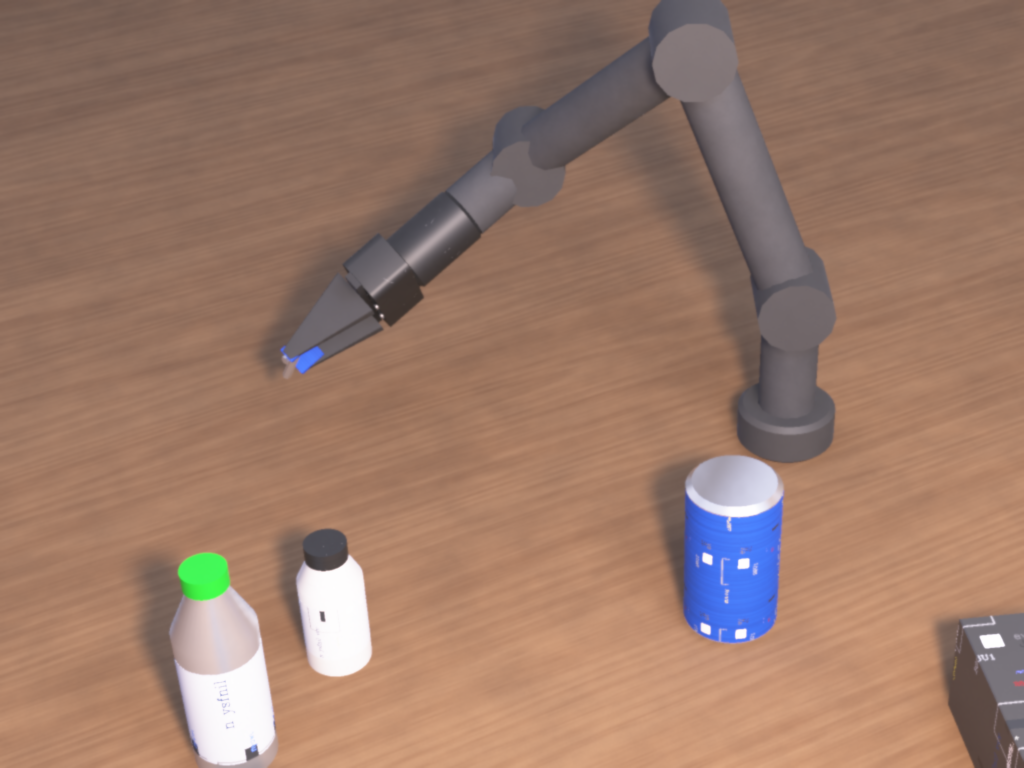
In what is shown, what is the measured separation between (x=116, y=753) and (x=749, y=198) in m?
0.591

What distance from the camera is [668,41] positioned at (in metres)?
1.199

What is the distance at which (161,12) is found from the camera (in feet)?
7.347

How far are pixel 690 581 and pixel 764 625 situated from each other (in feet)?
0.203

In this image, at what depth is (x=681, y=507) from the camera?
1.355 metres

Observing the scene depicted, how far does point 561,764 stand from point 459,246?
44.4cm

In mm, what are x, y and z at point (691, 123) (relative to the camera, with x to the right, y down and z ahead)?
(129, -188, 1258)

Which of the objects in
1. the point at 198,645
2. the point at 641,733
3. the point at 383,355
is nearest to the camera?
the point at 198,645

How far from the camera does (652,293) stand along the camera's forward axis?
1619 millimetres

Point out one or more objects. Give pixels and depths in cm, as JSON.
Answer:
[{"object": "can", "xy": [732, 548], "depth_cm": 117.2}]

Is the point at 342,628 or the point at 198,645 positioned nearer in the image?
the point at 198,645

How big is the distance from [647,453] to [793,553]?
0.165 meters

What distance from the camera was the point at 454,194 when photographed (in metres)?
1.390

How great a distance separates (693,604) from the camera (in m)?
1.220

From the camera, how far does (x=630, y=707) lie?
1.179 m

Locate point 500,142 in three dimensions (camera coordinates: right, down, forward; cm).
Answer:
(-0.9, -19.2, 139.2)

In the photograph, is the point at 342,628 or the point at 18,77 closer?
the point at 342,628

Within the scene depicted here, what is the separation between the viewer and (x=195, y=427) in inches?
57.99
